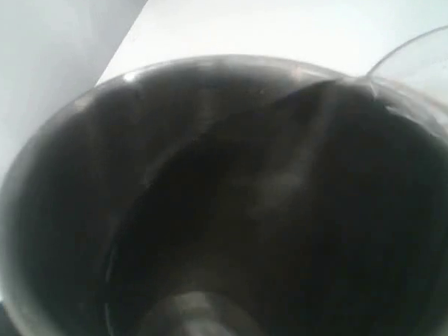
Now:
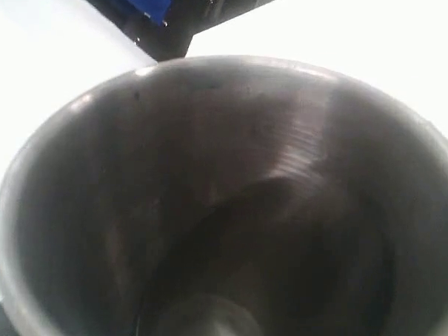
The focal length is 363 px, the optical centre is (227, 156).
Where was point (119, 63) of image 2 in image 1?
out of view
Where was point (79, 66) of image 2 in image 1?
out of view
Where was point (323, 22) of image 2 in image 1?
out of view
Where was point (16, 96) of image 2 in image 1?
out of view
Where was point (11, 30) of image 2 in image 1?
out of view
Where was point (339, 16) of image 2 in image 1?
out of view
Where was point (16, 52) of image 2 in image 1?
out of view
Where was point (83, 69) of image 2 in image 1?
out of view
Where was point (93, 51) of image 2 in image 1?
out of view
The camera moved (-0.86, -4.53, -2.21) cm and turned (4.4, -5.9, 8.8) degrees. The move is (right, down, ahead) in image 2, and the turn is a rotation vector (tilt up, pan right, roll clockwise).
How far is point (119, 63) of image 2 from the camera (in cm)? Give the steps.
Same point in image 1: out of view, so can't triangulate
Depth by eye ≈ 63.5 cm
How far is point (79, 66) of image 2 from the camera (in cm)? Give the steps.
Same point in image 1: out of view, so can't triangulate
Depth by eye ≈ 58.2 cm
